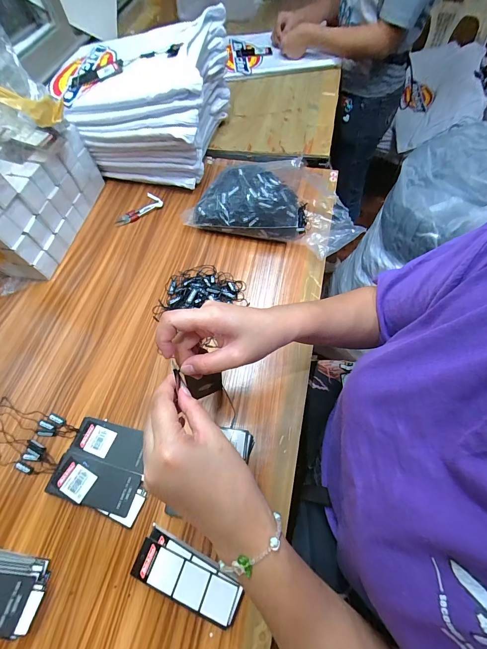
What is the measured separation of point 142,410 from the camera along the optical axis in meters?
0.429

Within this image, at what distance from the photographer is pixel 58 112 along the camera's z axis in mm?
459

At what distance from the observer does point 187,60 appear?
1.730 feet

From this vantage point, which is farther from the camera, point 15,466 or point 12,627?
point 15,466

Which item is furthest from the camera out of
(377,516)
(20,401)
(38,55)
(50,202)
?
(38,55)

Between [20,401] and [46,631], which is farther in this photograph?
[20,401]

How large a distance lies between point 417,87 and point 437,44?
0.933 ft

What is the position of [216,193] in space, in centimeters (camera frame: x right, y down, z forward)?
(-5.1, -25.1, 54.7)

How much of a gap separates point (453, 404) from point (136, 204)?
65.0 cm

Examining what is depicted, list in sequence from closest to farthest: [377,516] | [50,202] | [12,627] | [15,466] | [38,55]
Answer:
[377,516]
[12,627]
[15,466]
[50,202]
[38,55]

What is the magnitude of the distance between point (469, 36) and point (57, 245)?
81.27 inches

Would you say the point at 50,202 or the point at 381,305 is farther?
the point at 50,202

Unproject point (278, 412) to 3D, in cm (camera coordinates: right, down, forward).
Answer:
(5.1, 12.8, 41.5)

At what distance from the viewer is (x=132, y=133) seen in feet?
1.752

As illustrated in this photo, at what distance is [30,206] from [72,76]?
0.319 metres

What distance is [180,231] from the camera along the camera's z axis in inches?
22.47

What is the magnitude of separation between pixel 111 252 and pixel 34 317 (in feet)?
0.599

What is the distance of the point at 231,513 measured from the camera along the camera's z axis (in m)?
0.200

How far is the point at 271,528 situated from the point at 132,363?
0.334 metres

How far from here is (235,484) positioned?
0.206 meters

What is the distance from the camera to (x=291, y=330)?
0.933ft

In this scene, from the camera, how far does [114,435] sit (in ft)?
1.318

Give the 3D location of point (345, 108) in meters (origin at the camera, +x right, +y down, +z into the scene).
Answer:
(0.333, -0.708, 0.936)
